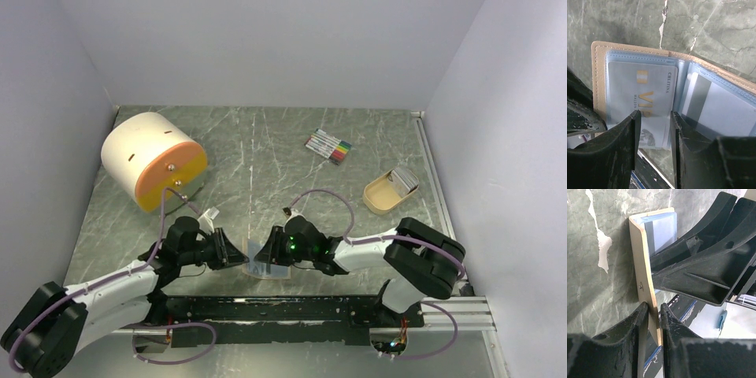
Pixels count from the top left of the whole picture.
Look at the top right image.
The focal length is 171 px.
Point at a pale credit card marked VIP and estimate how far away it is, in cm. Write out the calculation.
Position in the image: (639, 90)
Opposite edges: (606, 102), (672, 107)
Size in pixels = √((672 - 606)² + (107 - 102)²) = 66 px
Real size ≈ 5.6 cm
Depth = focal length · real size / size in pixels = 171 · 5.6 / 66 = 14.5 cm
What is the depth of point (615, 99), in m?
0.144
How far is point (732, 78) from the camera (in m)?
0.112
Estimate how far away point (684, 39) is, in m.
0.135
